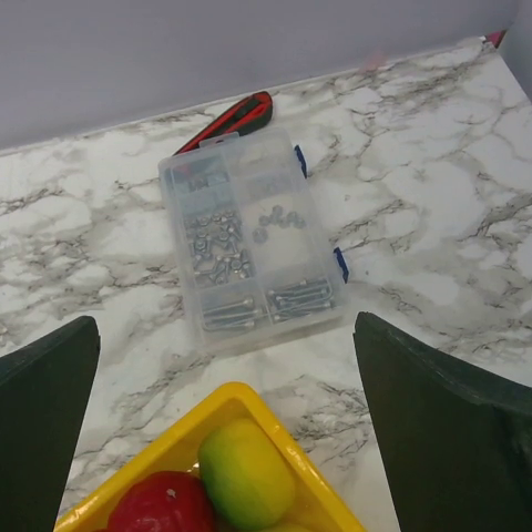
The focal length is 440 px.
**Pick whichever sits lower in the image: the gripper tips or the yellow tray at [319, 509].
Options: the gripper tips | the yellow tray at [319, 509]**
the yellow tray at [319, 509]

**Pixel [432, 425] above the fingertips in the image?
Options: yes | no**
no

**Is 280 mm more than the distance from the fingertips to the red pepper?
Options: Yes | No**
Yes

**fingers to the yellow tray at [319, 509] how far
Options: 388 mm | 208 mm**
208 mm

